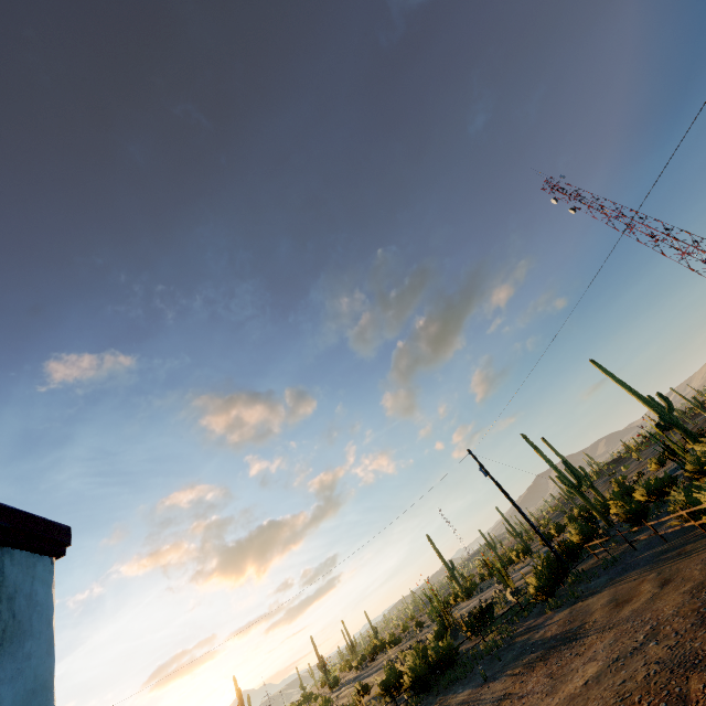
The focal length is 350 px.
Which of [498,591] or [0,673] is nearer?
[0,673]

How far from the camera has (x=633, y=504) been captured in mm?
21875

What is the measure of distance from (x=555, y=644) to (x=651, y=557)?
585 centimetres

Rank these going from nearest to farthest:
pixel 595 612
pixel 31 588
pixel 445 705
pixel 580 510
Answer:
pixel 31 588 < pixel 595 612 < pixel 445 705 < pixel 580 510

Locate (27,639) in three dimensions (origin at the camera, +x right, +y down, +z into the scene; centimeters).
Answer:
(-231, 203, 250)

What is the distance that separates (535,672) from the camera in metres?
11.2

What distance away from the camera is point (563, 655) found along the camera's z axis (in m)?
11.0

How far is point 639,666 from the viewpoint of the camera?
23.9ft

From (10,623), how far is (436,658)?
22499mm

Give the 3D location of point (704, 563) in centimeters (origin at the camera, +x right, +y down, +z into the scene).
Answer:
(1049, 627, 1054)

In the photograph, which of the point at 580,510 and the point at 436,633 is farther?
the point at 580,510

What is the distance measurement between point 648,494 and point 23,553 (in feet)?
107

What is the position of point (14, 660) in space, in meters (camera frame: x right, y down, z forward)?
(-2.25, 2.05, 2.35)

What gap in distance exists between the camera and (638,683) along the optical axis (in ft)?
22.1

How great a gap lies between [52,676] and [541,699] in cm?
1156

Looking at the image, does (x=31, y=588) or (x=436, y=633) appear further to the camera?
(x=436, y=633)

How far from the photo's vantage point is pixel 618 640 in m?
9.24

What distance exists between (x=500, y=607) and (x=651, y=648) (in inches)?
850

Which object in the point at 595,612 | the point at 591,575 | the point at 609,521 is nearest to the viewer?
the point at 595,612

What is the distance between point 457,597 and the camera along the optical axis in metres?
64.4

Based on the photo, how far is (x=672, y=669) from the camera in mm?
6457

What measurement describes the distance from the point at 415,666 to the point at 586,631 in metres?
10.7

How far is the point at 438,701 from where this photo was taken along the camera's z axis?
611 inches
